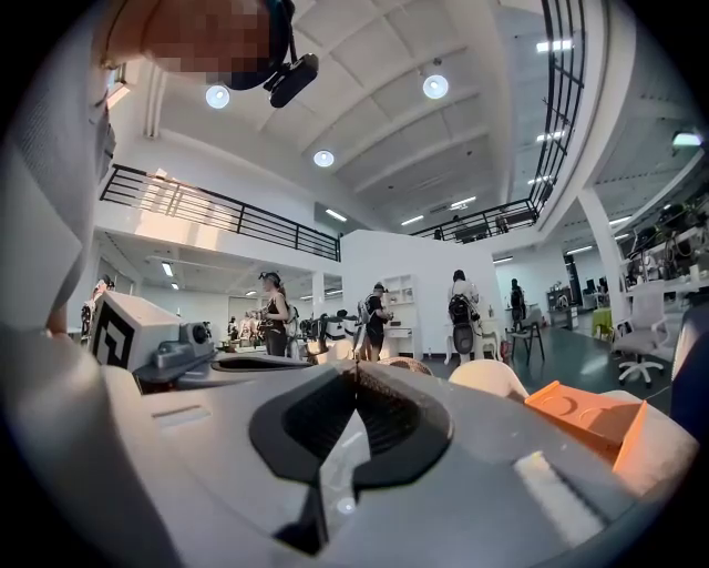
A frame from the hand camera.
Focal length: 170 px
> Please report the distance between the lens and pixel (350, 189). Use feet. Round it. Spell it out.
twenty-one feet
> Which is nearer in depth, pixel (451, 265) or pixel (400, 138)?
pixel (451, 265)
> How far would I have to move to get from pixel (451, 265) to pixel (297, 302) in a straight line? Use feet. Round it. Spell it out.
twenty-four feet
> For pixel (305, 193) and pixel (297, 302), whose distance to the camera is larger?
pixel (297, 302)
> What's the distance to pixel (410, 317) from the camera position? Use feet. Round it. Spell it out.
eleven feet
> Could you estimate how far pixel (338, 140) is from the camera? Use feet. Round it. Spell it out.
fourteen feet
